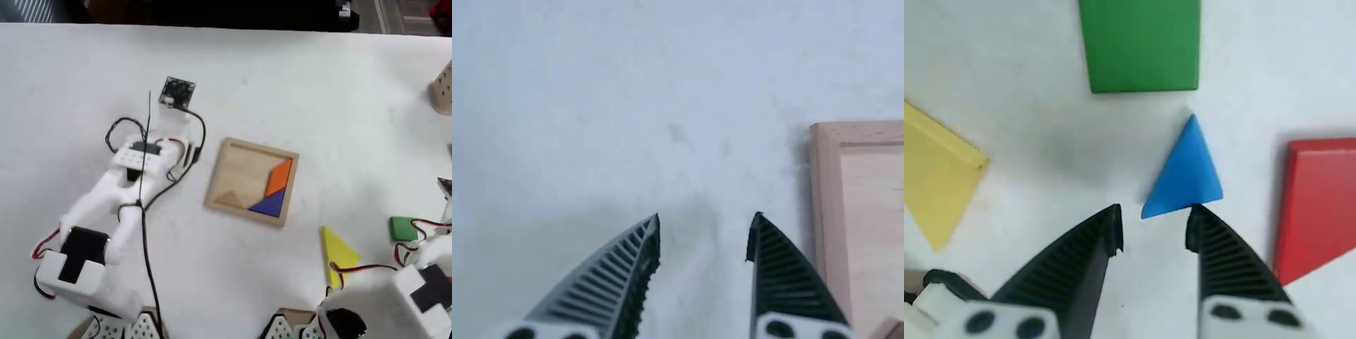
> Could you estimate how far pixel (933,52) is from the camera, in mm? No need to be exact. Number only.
117
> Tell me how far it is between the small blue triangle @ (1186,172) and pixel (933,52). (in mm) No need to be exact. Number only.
104
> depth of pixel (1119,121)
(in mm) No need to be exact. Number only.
119
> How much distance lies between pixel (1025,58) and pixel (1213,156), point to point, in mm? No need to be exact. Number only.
77
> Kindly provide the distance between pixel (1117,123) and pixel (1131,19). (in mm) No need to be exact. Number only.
36
